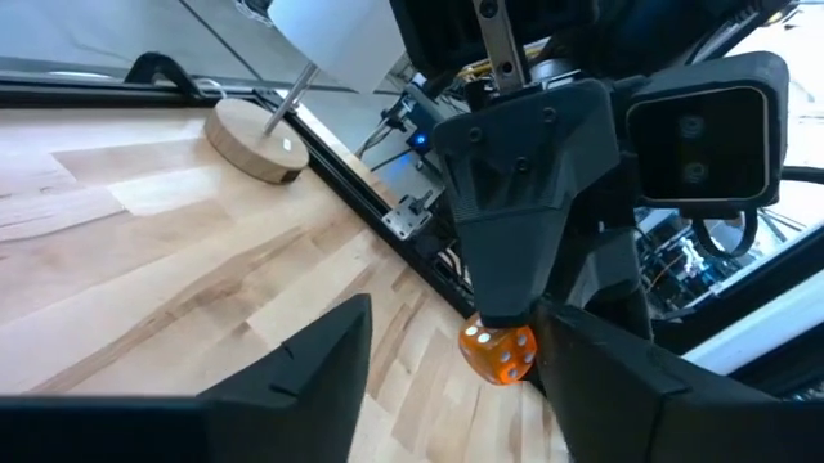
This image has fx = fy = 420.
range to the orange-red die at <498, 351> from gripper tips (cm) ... 1.7
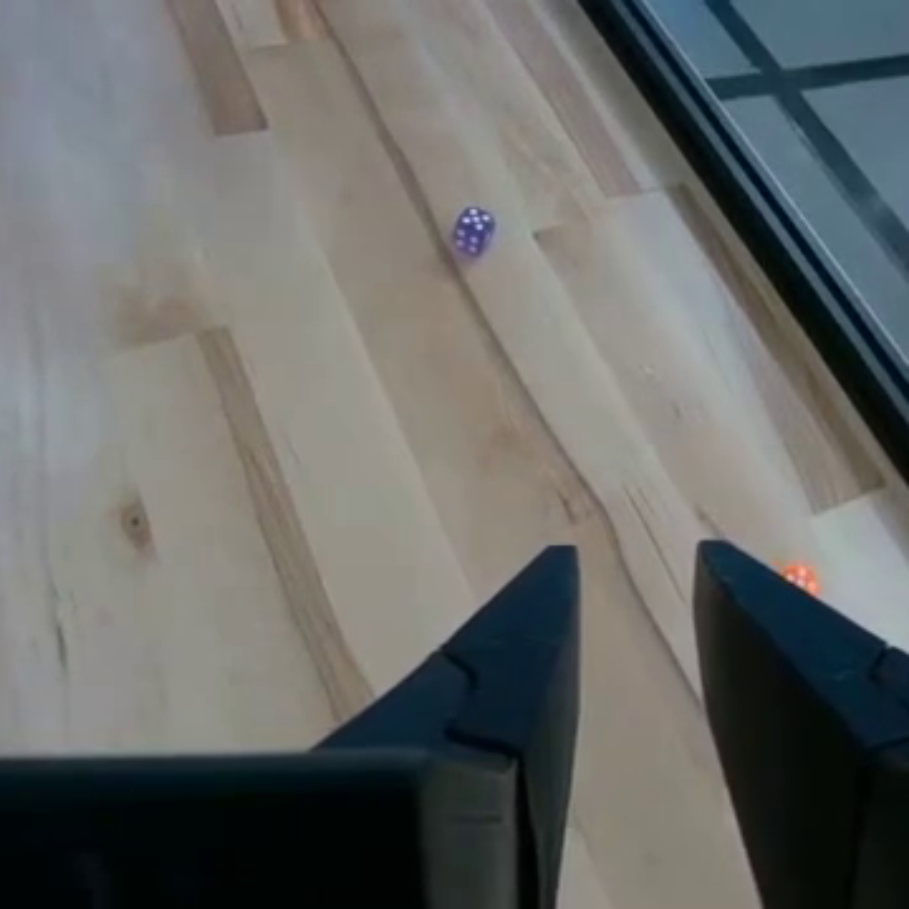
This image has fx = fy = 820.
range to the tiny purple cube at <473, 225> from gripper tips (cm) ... 25.9
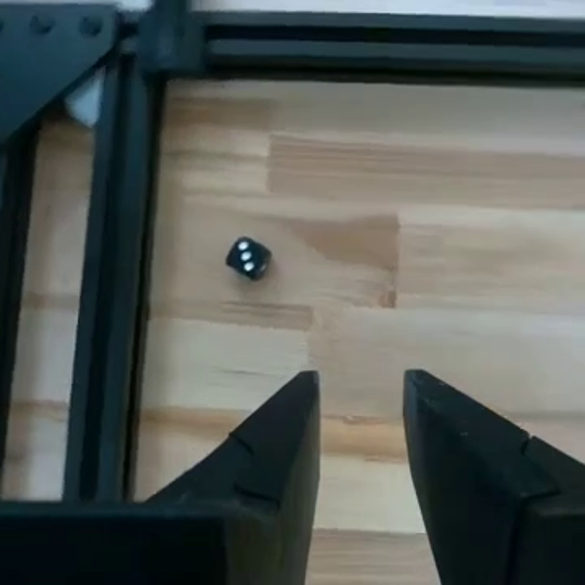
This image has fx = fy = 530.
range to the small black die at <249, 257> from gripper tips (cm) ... 10.7
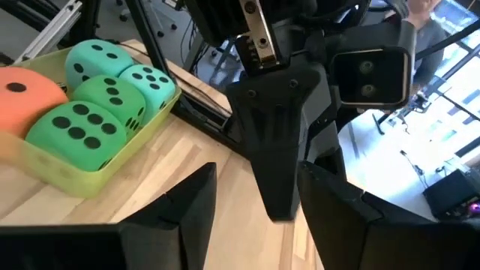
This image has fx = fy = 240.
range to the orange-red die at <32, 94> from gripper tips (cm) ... 30.6
